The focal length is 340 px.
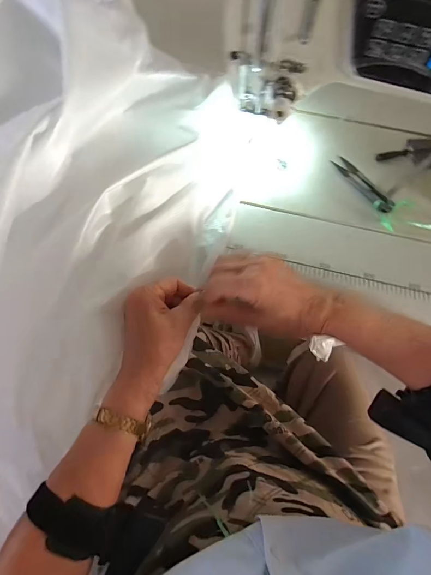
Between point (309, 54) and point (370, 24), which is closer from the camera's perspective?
point (370, 24)

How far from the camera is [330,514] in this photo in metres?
0.346

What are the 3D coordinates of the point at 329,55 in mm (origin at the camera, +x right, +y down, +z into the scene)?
(98, -199, 288)

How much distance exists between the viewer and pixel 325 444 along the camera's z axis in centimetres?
45.9

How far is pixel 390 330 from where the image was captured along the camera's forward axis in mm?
311

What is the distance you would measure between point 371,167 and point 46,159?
384 mm

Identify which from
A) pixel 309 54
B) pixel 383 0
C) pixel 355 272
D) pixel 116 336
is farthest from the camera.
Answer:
pixel 355 272

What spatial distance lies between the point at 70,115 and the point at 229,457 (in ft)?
1.362

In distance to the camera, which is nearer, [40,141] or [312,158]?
[40,141]

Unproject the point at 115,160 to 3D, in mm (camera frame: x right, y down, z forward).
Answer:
(-118, -151, 399)

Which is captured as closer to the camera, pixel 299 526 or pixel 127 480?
pixel 299 526

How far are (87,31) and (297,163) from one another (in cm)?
27.6

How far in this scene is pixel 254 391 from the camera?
519 millimetres

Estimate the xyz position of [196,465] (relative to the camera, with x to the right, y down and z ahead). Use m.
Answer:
(-0.023, 0.218, 0.413)

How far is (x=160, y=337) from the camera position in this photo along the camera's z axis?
0.311 meters

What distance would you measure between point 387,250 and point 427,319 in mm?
88

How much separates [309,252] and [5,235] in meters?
0.305

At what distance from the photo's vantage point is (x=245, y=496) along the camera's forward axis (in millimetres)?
346

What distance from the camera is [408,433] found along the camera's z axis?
12.39 inches

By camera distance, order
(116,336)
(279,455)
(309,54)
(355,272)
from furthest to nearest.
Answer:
(279,455)
(355,272)
(116,336)
(309,54)

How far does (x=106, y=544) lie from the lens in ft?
0.900

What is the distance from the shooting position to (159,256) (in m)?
0.353

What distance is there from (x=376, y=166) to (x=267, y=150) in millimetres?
142
